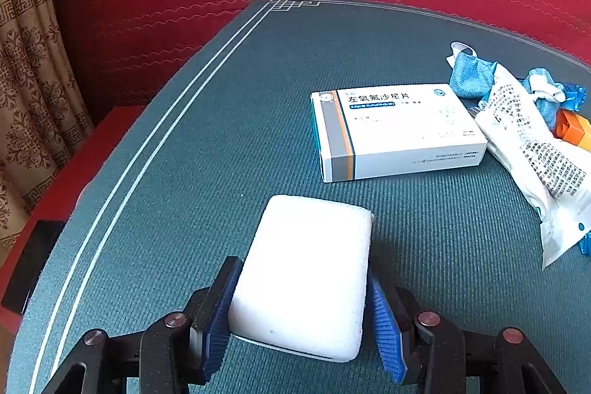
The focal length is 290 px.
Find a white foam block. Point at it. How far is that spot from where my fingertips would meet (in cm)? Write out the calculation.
Where the fingertips would meet: pixel (303, 264), depth ≈ 13.1 cm
White foam block: pixel (298, 300), depth ≈ 9.2 cm
Ahead = object depth - fingertip depth = 9.2 - 13.1 = -3.9 cm
Right of the fingertips ≈ -0.2 cm
Down from the fingertips ≈ 0.2 cm
Distance = √(ahead² + right² + down²) = √((-3.9)² + (-0.2)² + 0.2²) = 3.9 cm
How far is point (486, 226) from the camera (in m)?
0.145
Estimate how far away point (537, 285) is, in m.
0.118
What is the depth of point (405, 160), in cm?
15.7
